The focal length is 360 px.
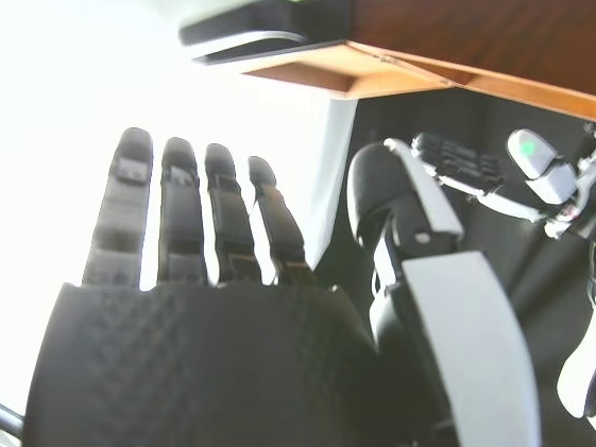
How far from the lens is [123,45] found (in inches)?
16.41

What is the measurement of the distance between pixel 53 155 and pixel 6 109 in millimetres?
63

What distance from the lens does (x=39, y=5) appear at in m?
0.358

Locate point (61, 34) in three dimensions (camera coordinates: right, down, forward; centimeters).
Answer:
(-24.7, -19.7, 37.8)

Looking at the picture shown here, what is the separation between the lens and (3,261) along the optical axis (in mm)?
419

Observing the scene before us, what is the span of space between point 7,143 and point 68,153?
0.193 feet

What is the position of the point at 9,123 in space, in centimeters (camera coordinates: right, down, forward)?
(-30.7, -10.6, 37.9)

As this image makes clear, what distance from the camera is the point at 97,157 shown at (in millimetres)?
450

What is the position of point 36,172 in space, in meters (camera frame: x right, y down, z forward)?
(-0.303, -0.059, 0.413)

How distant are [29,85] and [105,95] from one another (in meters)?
0.075

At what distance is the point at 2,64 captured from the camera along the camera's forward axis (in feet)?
1.172

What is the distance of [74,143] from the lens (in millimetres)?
429

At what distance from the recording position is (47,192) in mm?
427

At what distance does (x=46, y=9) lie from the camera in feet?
1.186

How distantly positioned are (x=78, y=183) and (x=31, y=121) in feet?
0.274

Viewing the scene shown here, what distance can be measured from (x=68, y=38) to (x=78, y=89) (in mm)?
51

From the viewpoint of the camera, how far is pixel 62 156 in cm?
42.5
